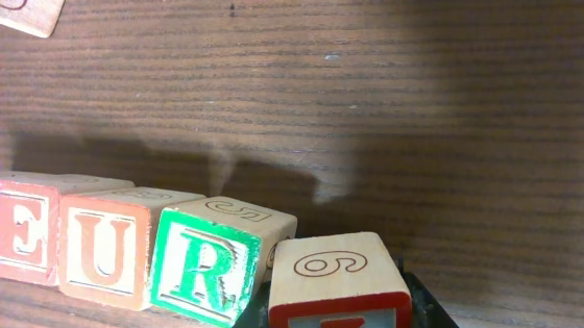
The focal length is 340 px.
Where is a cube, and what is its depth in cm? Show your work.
Position in the image: (339, 297)
Endpoints: (269, 305), (410, 303)
Apparent span = sqrt((410 - 269)**2 + (305 - 303)**2) = 141 px
True span ~ 3.0 cm
Depth = focal length * true span / apparent span = 340 * 3.0 / 141 = 7.2 cm
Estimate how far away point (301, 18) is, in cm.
10.9
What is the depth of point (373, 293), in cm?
7.1
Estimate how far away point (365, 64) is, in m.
0.106
